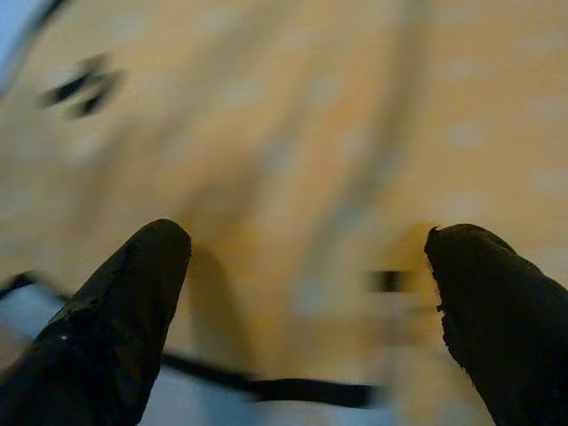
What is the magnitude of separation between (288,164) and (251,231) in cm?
2.3

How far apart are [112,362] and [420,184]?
9.0 cm

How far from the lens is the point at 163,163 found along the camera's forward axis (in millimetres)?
113

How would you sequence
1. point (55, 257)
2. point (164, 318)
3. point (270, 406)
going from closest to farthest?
point (164, 318)
point (270, 406)
point (55, 257)

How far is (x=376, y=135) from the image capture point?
10.9 cm

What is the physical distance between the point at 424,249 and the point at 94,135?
110 mm

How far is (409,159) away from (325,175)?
2.6 cm

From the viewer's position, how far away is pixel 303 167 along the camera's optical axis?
0.108 metres

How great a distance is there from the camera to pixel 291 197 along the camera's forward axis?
10.7 cm

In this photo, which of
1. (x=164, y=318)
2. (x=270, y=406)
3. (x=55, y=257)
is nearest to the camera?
(x=164, y=318)

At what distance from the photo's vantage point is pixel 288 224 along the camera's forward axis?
105mm

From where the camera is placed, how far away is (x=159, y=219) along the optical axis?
103mm

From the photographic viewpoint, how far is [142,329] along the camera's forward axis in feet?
0.221

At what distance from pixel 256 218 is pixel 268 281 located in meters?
0.019

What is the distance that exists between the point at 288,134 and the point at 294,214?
0.025 m

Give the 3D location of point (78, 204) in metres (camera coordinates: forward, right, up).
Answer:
(0.119, -0.068, 0.002)

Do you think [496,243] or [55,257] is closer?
[496,243]

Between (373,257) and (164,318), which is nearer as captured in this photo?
(164,318)

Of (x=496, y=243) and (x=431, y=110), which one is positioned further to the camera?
(x=431, y=110)

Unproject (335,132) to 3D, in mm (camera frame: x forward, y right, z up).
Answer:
(109, 16, 24)

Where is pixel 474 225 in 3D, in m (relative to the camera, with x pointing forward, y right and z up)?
(0.099, 0.052, -0.004)

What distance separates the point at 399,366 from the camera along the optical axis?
0.315ft

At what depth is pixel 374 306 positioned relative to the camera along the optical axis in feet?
0.326
